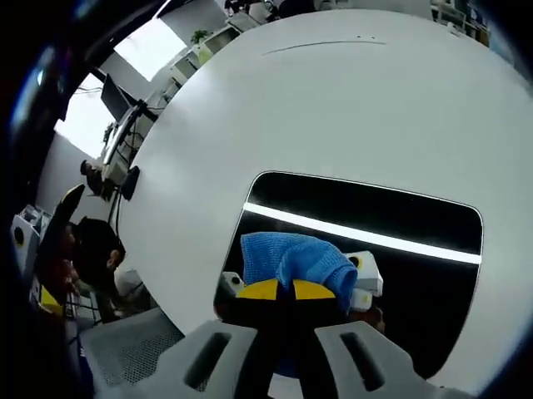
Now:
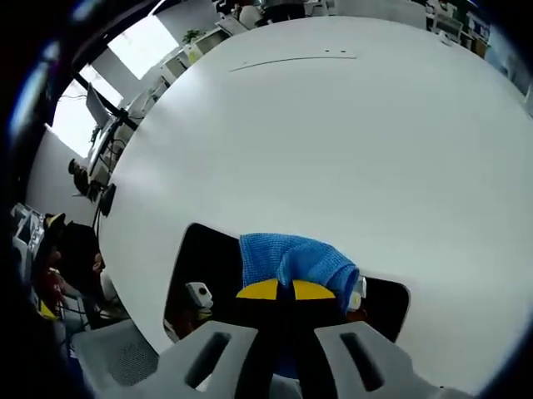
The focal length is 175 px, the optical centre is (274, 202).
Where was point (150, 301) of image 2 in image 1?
[188, 284]
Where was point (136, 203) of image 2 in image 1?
[166, 182]
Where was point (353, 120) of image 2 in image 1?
[390, 88]
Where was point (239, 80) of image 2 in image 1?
[270, 62]
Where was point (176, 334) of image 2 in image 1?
hidden
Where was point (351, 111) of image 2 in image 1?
[386, 82]
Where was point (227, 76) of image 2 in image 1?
[255, 61]
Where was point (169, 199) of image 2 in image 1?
[213, 166]
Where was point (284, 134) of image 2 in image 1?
[335, 97]
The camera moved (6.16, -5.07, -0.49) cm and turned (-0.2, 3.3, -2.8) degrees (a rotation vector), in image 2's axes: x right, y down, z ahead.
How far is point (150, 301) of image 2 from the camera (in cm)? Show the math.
Match in image 1: (188, 284)
Lens distortion: too large to triangulate
Estimated depth ≈ 17.8 cm
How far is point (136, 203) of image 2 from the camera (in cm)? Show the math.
Match in image 1: (166, 182)
Lens distortion: too large to triangulate
Estimated depth ≈ 27.0 cm
